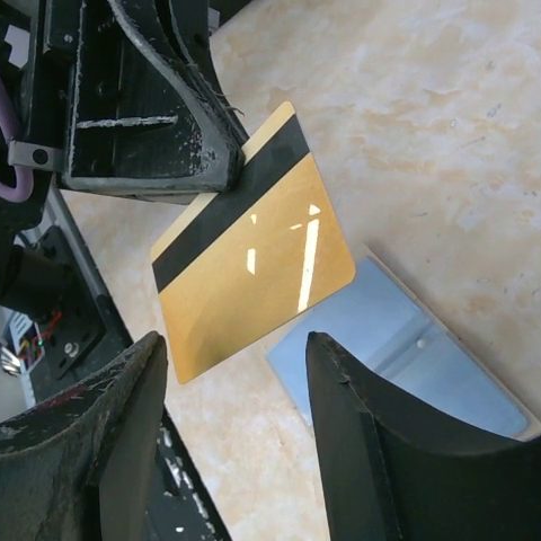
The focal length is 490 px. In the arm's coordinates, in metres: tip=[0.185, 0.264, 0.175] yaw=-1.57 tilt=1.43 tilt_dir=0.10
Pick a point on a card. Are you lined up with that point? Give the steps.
Card: at (253, 271)
Where the gripper would land if lowered vertically: (238, 340)
Offset right in the image ≈ 0.016 m
Offset up in the image ≈ 0.012 m
Image right, in the arm's axes = (cos(yaw), sin(yaw)) = (cos(-1.57), sin(-1.57)) = (0.001, -1.000)
Image up, in the arm's axes = (-sin(yaw), cos(yaw)) = (1.000, 0.001)
Move = offset right × image right + offset up × image up = 0.016 × (0.001, -1.000) + 0.012 × (1.000, 0.001) = (0.012, -0.016) m
Goal = tip + move = (0.185, 0.264) + (0.012, -0.016) = (0.197, 0.248) m
Distance to move = √(0.012² + (-0.016)²) = 0.02000 m
Lined up (within 0.02 m)? 0.02000 ≥ 0.02, so no
